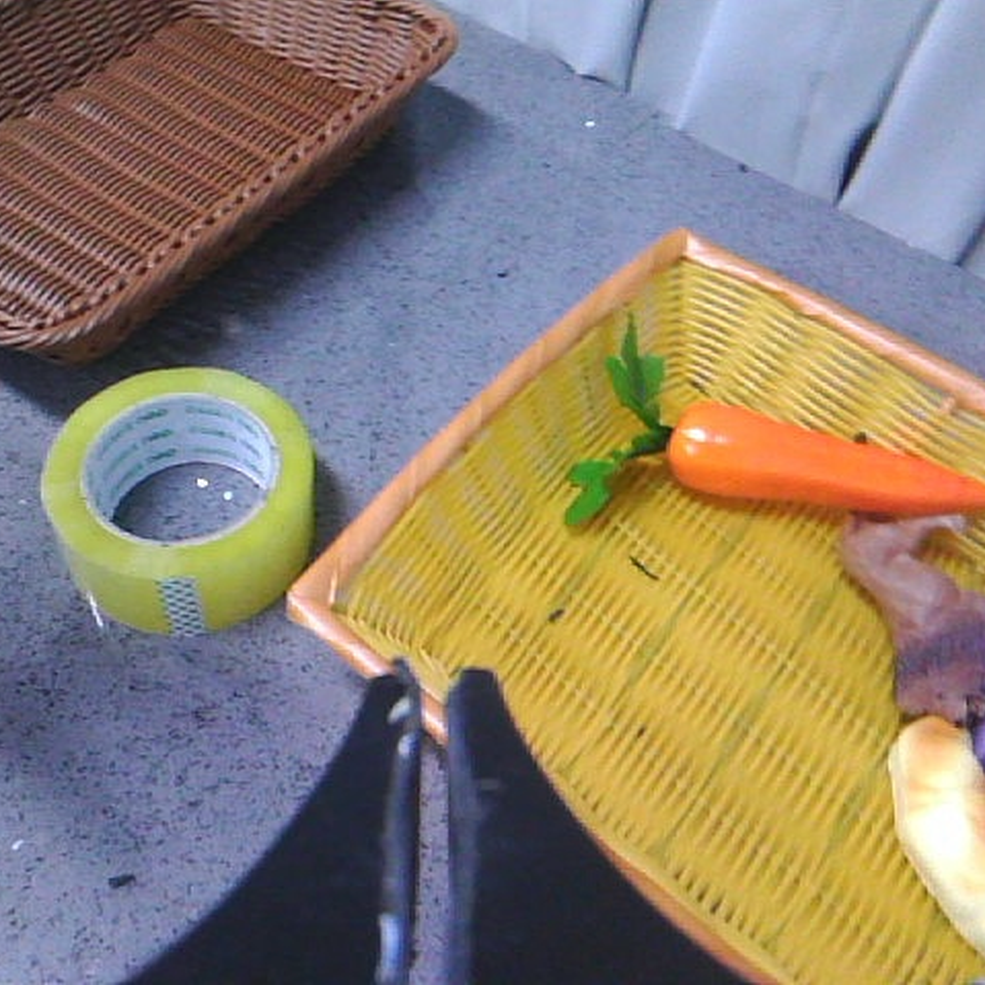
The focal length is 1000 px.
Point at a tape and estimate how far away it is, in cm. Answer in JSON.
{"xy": [157, 420], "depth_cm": 45.4}
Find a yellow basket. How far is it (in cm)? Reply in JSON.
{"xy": [687, 650], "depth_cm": 42.8}
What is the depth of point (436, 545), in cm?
41.4
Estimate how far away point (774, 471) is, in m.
0.45
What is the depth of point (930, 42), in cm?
52.1
